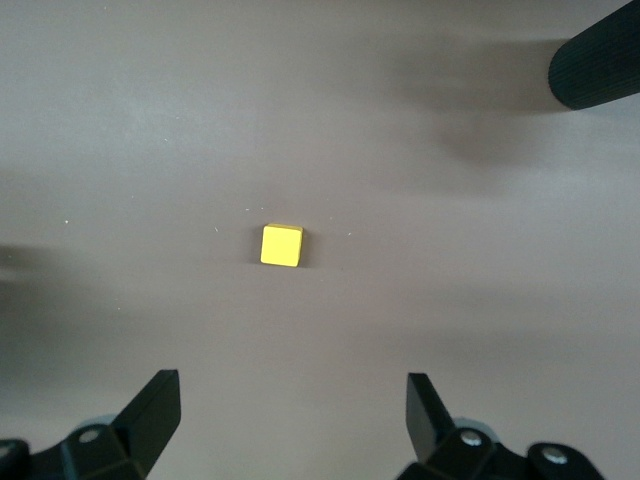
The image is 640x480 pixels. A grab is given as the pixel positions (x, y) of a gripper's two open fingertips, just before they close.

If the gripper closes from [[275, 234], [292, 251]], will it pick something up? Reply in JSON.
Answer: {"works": false, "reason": "too_narrow"}

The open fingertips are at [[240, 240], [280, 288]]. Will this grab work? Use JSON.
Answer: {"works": false, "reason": "slips"}

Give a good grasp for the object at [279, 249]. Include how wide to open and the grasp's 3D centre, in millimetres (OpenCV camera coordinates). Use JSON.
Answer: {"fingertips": [[258, 240], [308, 246]], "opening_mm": 70, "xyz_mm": [-54, 2, 542]}

